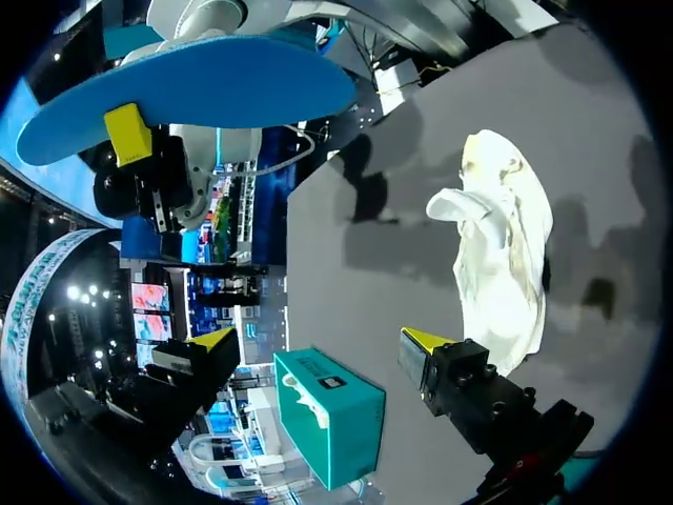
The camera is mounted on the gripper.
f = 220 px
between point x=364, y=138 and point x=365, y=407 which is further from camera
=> point x=364, y=138
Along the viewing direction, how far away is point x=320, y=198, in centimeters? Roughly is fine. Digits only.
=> 70
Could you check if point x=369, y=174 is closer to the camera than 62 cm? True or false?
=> True
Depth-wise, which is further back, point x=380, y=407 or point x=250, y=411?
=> point x=250, y=411
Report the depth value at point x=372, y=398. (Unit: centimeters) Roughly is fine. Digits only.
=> 38
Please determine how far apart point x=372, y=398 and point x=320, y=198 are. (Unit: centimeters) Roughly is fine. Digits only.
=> 58
